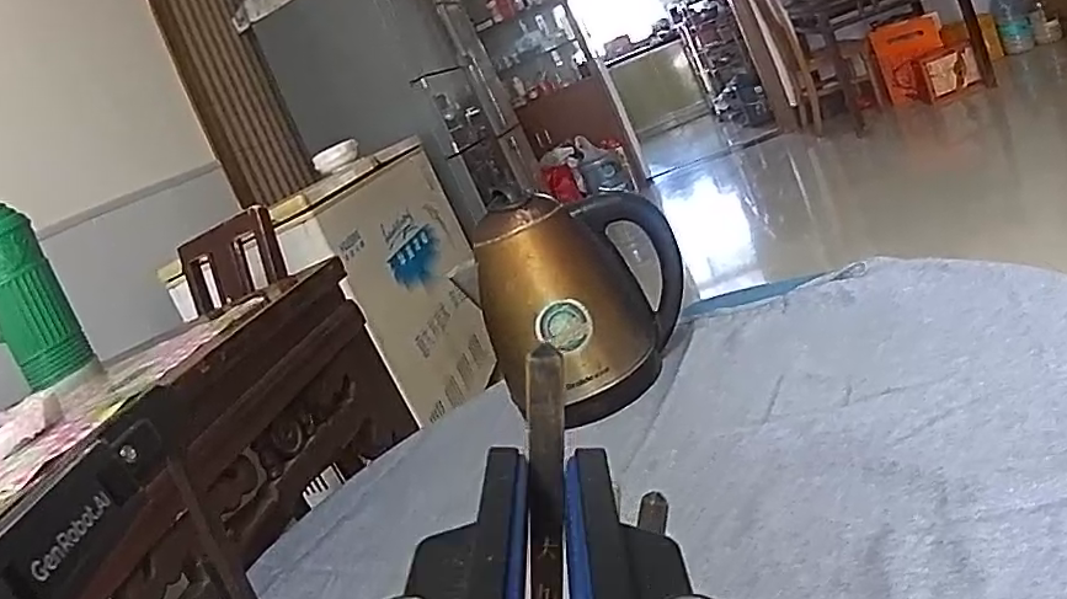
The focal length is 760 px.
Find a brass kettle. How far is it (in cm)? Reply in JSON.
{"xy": [554, 277], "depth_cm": 71.4}
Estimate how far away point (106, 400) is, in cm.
80.3
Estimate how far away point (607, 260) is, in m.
0.737
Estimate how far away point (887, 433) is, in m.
0.492
